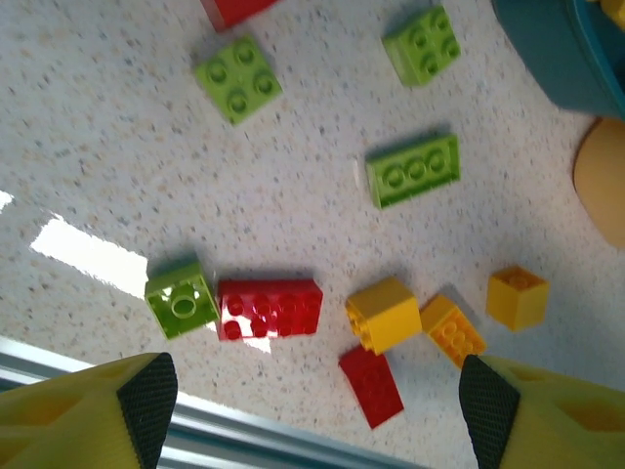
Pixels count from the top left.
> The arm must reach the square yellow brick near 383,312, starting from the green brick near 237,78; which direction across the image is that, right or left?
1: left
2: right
2: right
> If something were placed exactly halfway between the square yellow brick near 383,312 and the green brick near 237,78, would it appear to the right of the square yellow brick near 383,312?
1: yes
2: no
2: no
